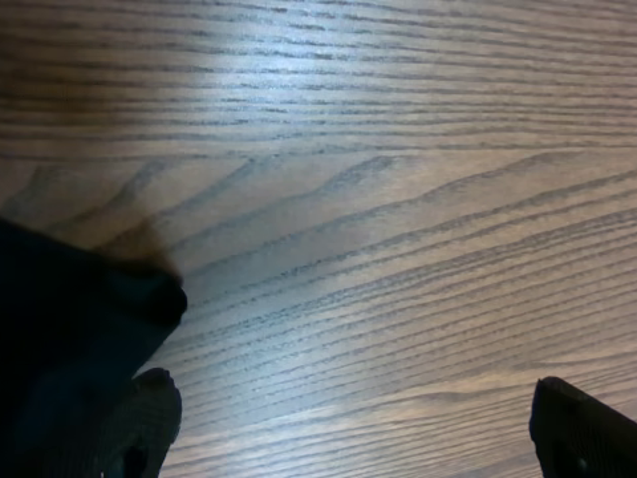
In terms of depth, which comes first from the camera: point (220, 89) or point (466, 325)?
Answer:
Point (220, 89), it seems.
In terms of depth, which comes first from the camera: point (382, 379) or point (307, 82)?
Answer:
Point (307, 82), it seems.
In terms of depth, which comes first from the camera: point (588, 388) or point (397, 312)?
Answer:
Point (397, 312), it seems.
